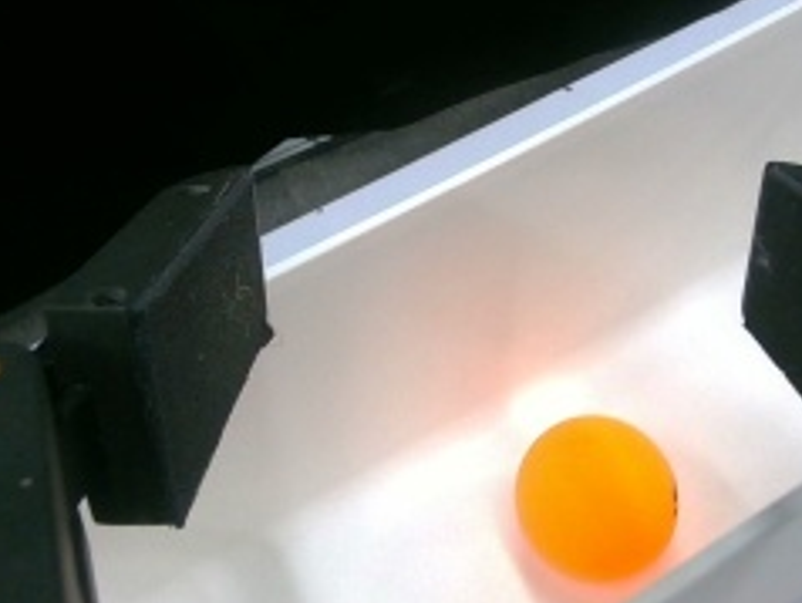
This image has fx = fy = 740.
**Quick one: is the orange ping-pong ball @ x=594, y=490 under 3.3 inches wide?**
Yes

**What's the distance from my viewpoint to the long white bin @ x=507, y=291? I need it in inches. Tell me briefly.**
Looking through the camera, the long white bin @ x=507, y=291 is about 7.7 inches away.

